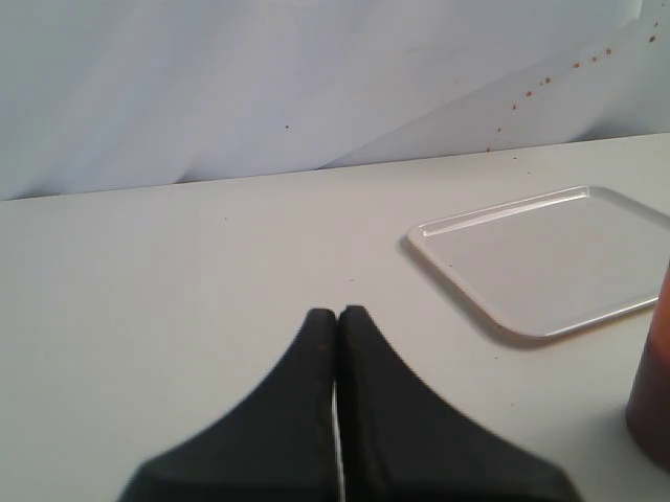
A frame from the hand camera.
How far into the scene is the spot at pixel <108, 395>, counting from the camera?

36.6 cm

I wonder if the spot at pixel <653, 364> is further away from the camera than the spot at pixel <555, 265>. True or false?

false

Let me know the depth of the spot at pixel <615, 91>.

72.5 cm

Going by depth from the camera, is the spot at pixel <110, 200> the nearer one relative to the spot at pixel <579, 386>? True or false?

false

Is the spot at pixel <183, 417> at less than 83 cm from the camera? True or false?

true

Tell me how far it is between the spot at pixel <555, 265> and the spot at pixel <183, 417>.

34.8 cm

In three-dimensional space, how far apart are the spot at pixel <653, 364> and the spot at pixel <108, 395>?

34.5 cm

